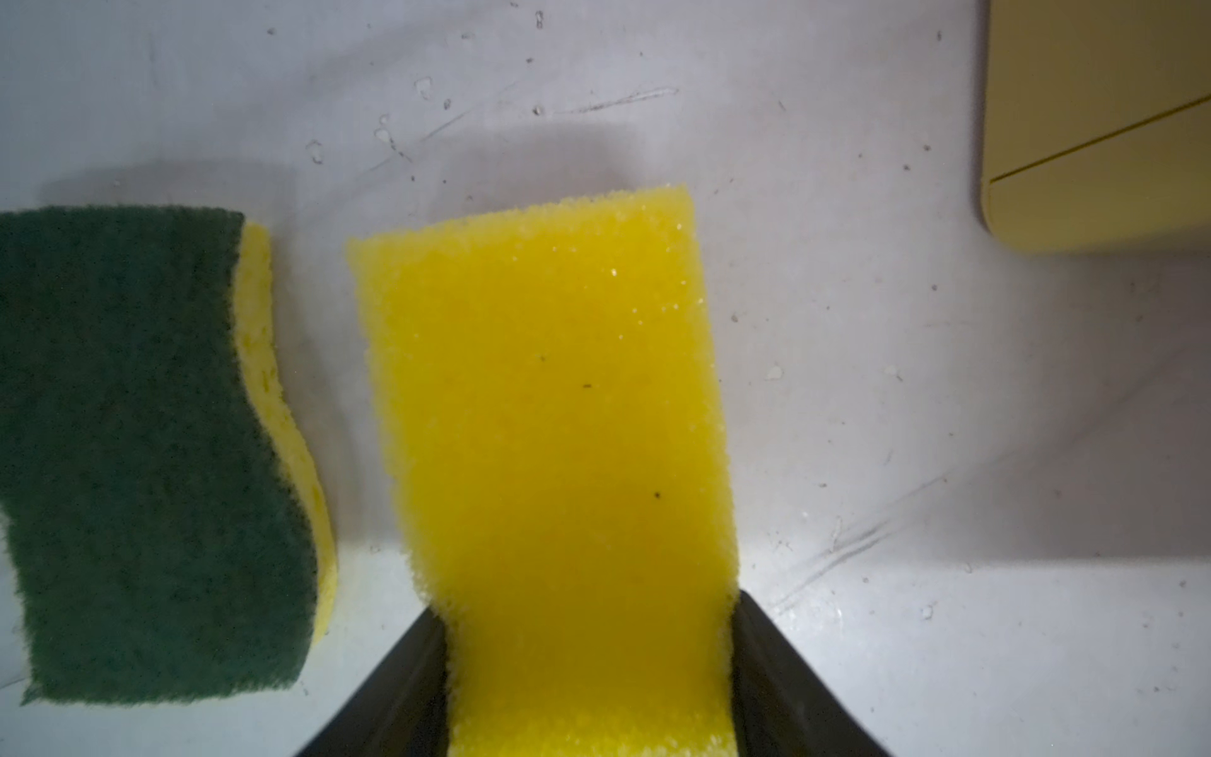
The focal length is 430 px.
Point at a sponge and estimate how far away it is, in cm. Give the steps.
Position in the image: (174, 556)
Edges: (124, 207), (190, 700)
Span in the image = √((190 − 124)² + (700 − 207)²) = 497 px
Real span ≈ 11.2 cm
Depth = focal length × real span ÷ span in the image = 430 × 11.2 ÷ 497 = 9.7 cm
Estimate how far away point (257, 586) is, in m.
0.103
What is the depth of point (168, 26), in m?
0.112
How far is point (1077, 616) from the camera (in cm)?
12.8
